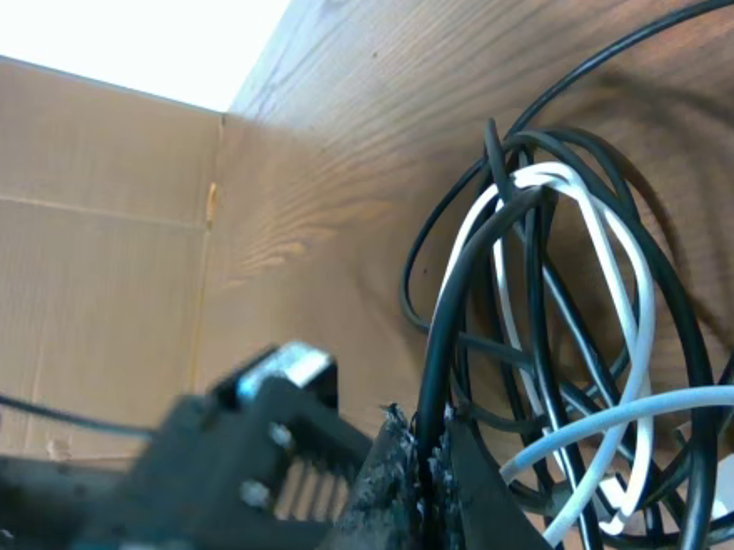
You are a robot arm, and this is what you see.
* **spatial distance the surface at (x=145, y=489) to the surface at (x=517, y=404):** 6 in
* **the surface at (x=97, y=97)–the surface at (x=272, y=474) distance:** 37 in
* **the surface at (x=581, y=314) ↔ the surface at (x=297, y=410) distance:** 4 in
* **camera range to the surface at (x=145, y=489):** 6 in
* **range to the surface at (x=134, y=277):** 36 in
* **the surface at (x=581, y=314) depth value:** 8 in
